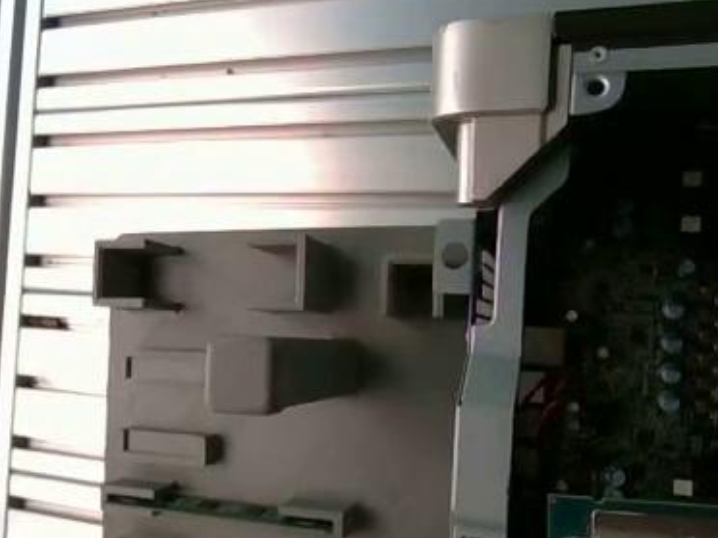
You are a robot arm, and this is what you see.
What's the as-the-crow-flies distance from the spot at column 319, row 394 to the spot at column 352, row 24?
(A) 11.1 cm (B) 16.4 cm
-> (B)
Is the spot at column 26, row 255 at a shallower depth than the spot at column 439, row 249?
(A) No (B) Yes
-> (A)
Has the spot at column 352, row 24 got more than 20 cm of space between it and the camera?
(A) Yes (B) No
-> (A)
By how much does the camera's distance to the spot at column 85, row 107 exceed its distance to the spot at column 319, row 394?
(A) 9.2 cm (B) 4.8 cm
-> (A)
